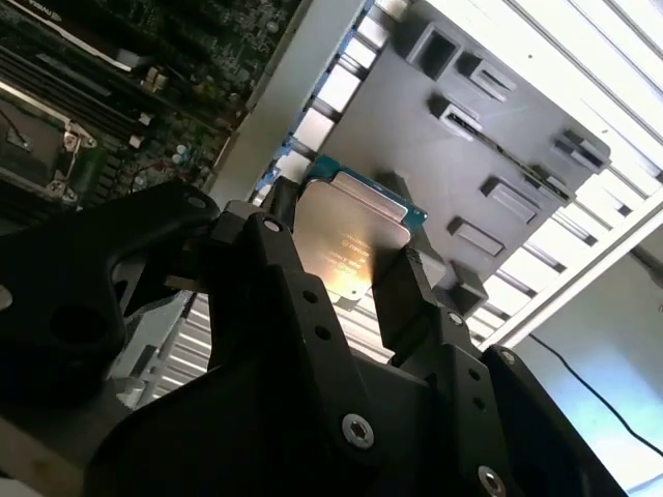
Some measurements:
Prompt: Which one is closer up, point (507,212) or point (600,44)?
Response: point (600,44)

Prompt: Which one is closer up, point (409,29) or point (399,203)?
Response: point (399,203)

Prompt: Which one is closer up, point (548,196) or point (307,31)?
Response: point (307,31)

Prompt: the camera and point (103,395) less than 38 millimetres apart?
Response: no

